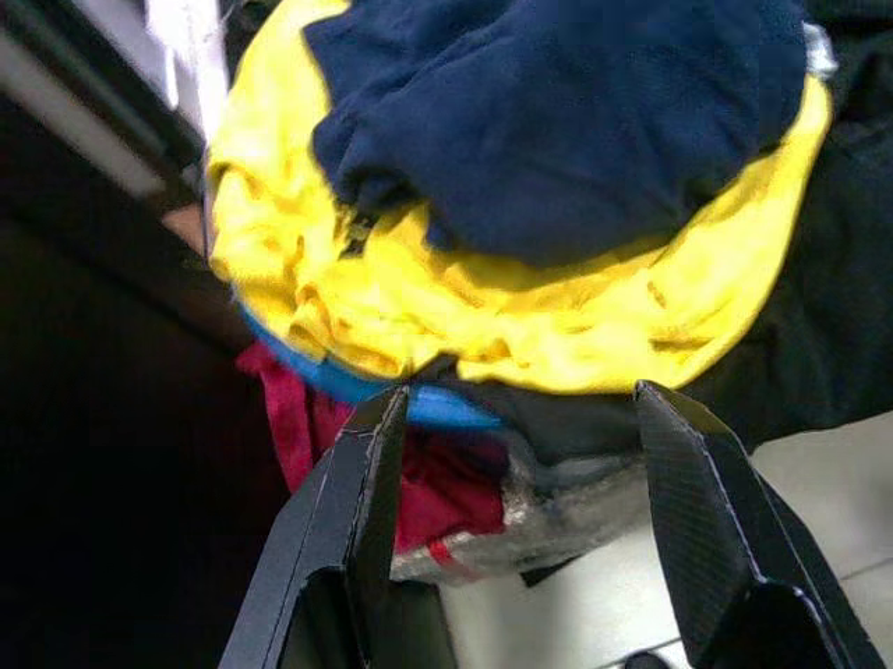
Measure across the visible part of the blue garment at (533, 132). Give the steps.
True size ≈ 18.4 cm
Opposite edges: (316, 132), (784, 132)
Size in the image = 784 − 316 = 468 px
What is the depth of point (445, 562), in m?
0.496
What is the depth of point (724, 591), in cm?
7.2
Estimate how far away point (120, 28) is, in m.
1.001
